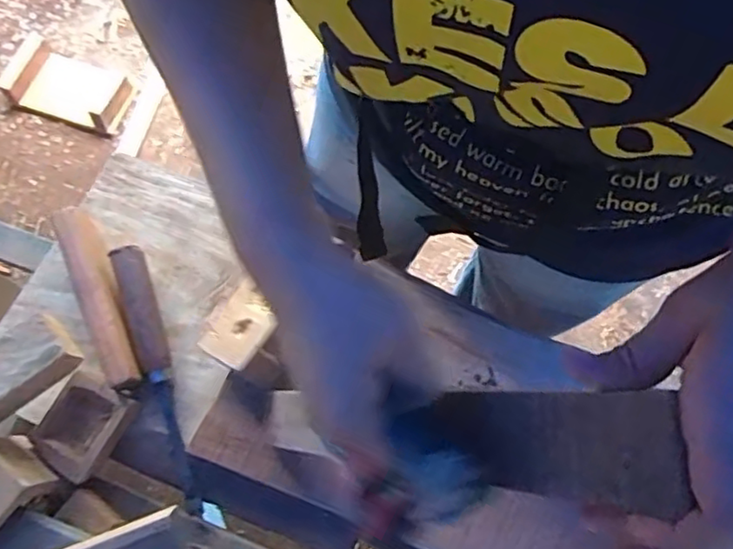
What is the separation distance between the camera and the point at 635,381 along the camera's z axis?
0.820ft

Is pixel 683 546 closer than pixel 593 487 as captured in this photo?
Yes

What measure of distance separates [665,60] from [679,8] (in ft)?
0.048

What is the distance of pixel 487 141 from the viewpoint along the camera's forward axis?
34.6cm

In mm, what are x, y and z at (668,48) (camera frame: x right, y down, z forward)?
(76, -57, 158)

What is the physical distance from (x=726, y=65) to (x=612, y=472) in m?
0.168

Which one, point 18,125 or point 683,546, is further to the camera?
point 18,125

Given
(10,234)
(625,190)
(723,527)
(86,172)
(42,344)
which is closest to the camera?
(723,527)

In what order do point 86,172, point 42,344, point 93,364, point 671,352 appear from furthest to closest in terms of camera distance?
point 86,172 → point 93,364 → point 42,344 → point 671,352

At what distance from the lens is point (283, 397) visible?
1.801 feet

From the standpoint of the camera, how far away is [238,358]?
0.549m

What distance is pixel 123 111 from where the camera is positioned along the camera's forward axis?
1.449 m

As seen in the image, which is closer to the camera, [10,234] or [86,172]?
[10,234]

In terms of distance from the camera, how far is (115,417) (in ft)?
1.883

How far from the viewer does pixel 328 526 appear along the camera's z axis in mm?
590

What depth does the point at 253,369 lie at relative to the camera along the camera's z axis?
58.9 centimetres

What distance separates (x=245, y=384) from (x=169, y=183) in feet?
0.782

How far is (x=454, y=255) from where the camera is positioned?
132.5 centimetres

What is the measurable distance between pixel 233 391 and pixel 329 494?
0.431ft

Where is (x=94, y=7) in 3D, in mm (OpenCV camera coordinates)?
(-686, -674, 1590)

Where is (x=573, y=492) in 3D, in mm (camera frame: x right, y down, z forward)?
(89, 94, 273)

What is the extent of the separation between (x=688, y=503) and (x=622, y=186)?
0.578ft

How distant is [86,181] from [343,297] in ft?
4.343
